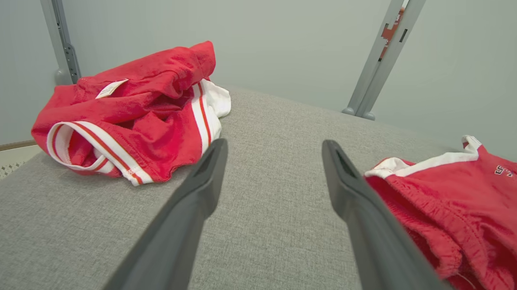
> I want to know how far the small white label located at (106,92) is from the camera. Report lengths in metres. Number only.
0.247
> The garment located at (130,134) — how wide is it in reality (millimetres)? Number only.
214
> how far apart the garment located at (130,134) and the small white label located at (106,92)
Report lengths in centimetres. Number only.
6.9
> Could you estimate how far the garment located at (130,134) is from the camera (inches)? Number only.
8.5
